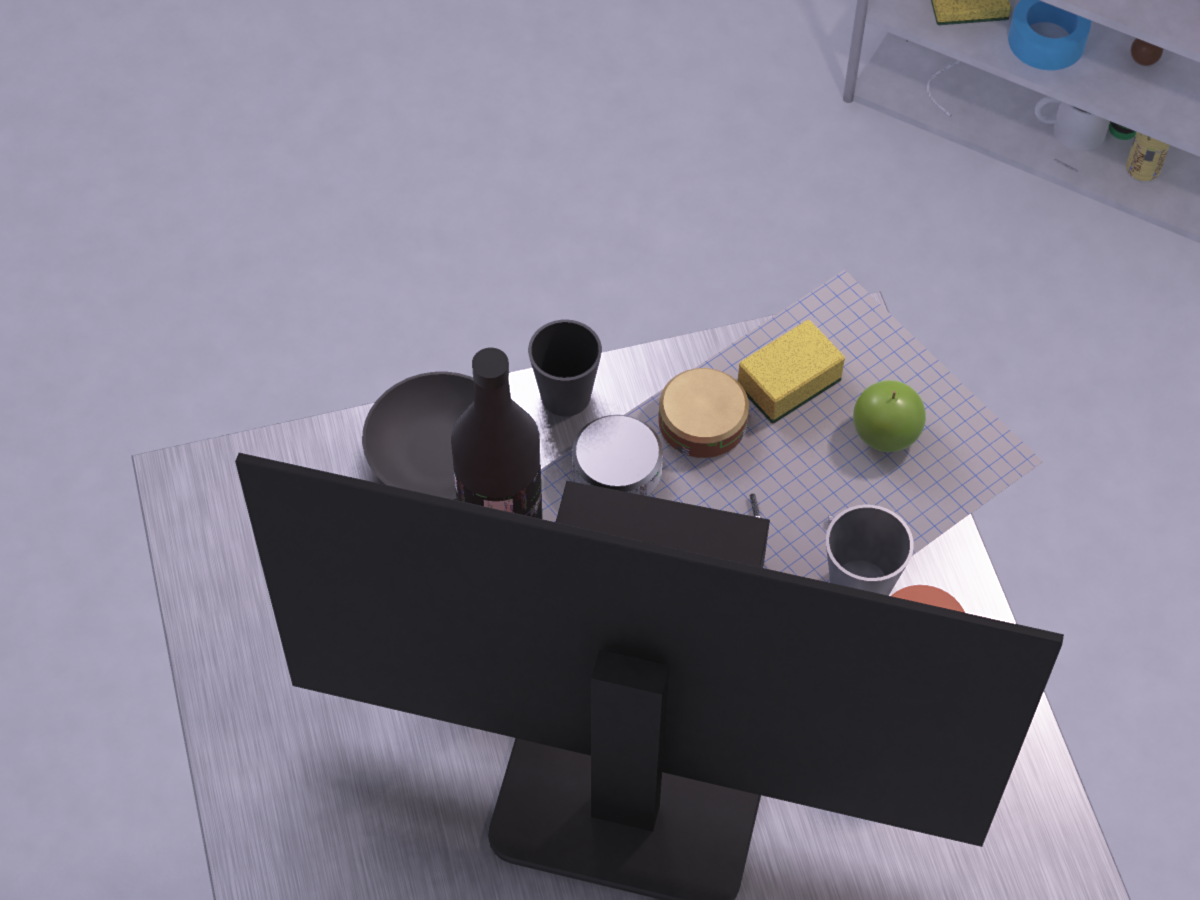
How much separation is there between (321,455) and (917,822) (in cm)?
67.2

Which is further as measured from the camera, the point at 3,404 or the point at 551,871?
the point at 3,404

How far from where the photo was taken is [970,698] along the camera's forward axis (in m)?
1.628

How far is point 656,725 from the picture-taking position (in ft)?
5.695

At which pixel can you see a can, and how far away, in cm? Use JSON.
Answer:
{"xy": [703, 412], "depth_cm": 211.2}

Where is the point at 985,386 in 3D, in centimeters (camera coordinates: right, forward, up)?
(56.0, 325.4, 9.2)

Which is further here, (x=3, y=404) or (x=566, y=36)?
(x=566, y=36)

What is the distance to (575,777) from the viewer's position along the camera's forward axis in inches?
76.50

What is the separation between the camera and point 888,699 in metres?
1.661

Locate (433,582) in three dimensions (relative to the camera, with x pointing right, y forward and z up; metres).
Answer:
(-0.125, 1.685, -0.100)

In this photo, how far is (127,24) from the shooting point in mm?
3616

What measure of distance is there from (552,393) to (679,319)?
1.223m

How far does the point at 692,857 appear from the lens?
1905mm

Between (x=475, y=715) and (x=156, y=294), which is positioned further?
(x=156, y=294)

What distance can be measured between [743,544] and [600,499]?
13.5cm

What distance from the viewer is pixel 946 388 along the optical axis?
216.9cm

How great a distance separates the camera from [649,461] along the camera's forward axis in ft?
6.834

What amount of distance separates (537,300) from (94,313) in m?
0.655
